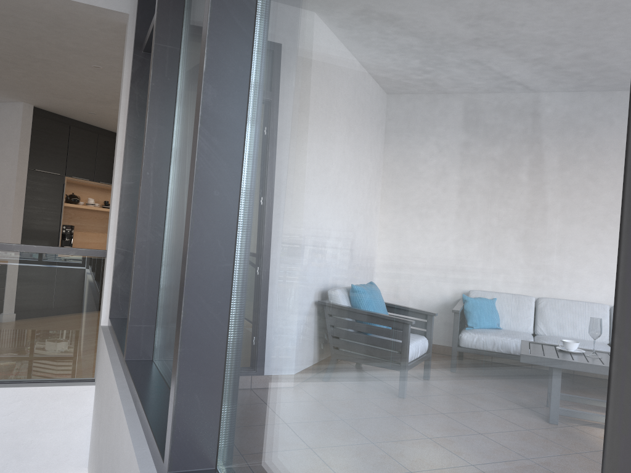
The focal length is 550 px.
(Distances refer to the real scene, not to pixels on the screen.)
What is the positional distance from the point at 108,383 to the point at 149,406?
932 millimetres

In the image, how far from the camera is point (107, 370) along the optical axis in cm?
280

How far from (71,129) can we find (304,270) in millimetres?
7374

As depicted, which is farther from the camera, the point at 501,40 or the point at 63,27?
the point at 63,27

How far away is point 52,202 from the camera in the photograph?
23.7 feet

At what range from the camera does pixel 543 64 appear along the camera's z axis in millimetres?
512

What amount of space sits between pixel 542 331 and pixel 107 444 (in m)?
2.41

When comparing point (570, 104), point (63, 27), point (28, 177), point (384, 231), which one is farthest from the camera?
point (28, 177)

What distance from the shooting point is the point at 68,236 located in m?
7.64

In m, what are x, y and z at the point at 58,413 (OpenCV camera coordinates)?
(-1.67, 1.15, 3.55)

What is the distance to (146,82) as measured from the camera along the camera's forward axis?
3.68 m

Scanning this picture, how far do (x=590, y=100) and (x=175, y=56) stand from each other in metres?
2.38

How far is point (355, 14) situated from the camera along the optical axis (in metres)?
0.89

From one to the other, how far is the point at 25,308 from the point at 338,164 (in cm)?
333

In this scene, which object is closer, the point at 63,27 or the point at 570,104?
the point at 570,104

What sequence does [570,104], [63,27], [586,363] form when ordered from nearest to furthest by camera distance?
[586,363], [570,104], [63,27]

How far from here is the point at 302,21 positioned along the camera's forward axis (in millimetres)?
1111

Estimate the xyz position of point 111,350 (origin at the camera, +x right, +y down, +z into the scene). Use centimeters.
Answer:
(-109, 61, 292)

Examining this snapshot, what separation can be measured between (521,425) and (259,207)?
866 mm

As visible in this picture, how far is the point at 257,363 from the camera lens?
1.19 m

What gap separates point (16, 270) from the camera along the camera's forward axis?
11.6 feet

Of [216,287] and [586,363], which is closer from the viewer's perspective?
[586,363]

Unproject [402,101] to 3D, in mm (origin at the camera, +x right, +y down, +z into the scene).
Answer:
(117, -182, 737)
